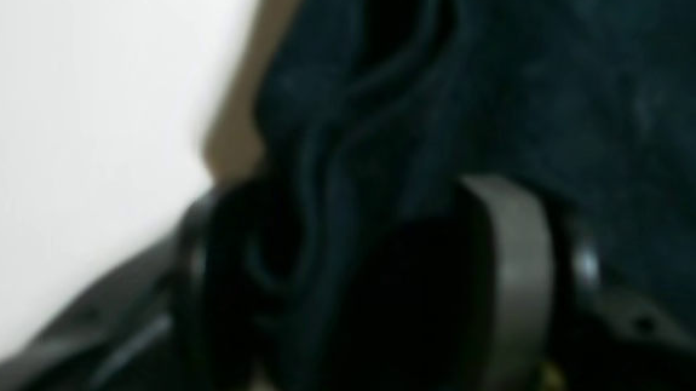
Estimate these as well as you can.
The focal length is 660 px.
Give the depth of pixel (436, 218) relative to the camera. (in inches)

4.1 in.

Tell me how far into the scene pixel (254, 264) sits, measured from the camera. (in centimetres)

9.9 cm.

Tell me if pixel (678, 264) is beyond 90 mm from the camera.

Yes.

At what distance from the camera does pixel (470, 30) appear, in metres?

0.109 m.

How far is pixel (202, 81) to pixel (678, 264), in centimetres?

9.5 cm.

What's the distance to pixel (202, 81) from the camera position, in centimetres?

10.7 cm.

